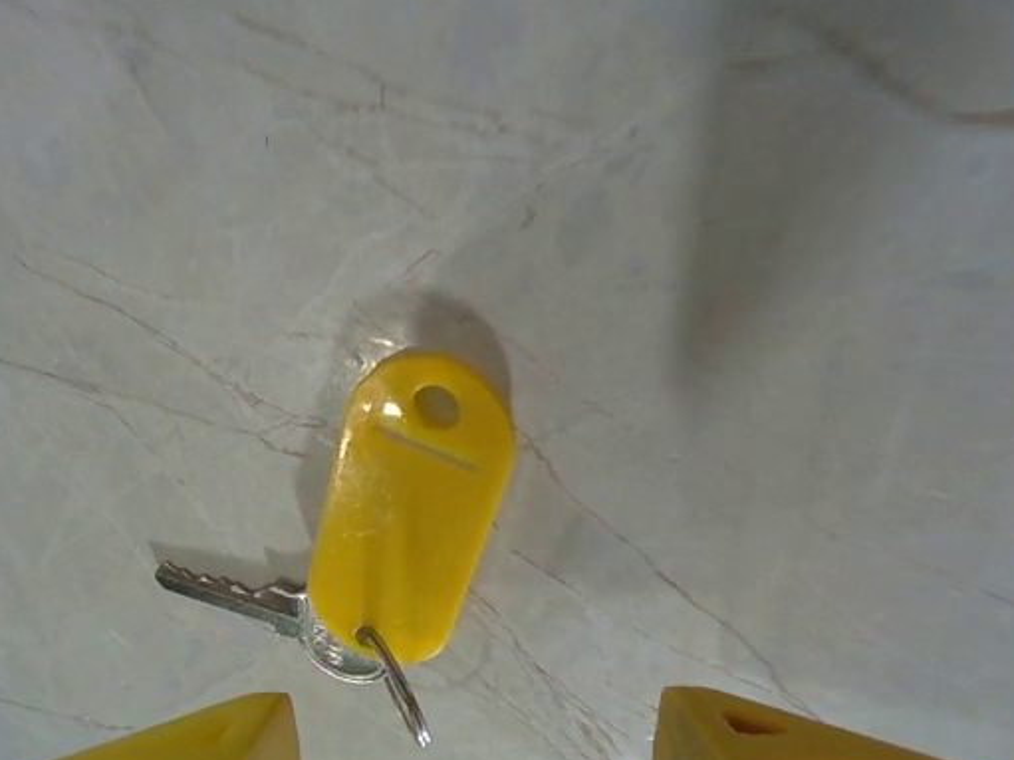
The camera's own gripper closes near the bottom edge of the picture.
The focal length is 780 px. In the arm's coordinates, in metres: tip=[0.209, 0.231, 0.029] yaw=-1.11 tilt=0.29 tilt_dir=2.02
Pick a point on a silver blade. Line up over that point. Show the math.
Silver blade: at (233, 592)
Going straight down, the gripper lands at: (512, 629)
Error right in the image ≈ -0.046 m
Error up in the image ≈ -0.002 m
Image right, in the arm's axes = (cos(yaw), sin(yaw)) = (cos(-1.11), sin(-1.11)) = (0.445, -0.896)
Image up, in the arm's axes = (-sin(yaw), cos(yaw)) = (0.896, 0.445)
Move = error right × image right + error up × image up = -0.046 × (0.445, -0.896) + (-0.002) × (0.896, 0.445) = (-0.022, 0.040) m
New position = tip + move = (0.209, 0.231) + (-0.022, 0.040) = (0.187, 0.271) m
Distance to move = √((-0.022)² + 0.040²) = 0.046 m
Lined up before the move (within 0.02 m)? 0.046 ≥ 0.02, so no
